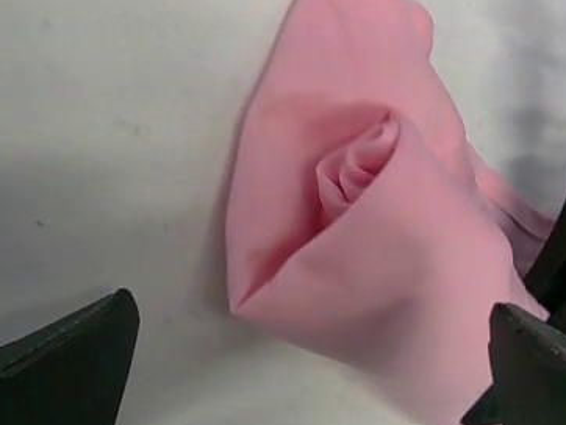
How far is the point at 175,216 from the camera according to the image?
18.1 cm

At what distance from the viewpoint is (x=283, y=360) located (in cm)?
21.1

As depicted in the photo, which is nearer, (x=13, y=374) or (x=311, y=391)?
(x=13, y=374)

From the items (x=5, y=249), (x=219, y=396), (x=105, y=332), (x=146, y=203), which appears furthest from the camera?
(x=219, y=396)

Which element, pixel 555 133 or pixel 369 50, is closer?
pixel 369 50

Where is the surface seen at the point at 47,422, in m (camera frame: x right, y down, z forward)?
(-0.041, 0.037, 0.108)

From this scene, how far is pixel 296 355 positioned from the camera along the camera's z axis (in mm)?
214

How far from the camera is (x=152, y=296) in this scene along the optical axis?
17.8 centimetres

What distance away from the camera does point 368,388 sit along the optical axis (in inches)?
9.43

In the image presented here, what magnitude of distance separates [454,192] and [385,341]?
1.98 inches

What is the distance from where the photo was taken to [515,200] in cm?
27.8

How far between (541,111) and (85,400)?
268 mm

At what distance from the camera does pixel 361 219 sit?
0.170 metres

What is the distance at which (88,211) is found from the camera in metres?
0.165

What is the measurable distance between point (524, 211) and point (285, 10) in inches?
5.99

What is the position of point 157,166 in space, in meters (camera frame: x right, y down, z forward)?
(-0.035, -0.013, 0.176)

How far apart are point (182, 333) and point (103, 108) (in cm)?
6.8

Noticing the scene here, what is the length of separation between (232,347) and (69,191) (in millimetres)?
71

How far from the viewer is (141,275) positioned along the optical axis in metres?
0.175

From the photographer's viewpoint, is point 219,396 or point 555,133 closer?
point 219,396

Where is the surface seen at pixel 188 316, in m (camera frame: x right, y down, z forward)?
(-0.028, 0.031, 0.186)

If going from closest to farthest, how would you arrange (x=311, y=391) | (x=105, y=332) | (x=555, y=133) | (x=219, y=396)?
(x=105, y=332) < (x=219, y=396) < (x=311, y=391) < (x=555, y=133)

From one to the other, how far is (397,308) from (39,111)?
0.365 feet
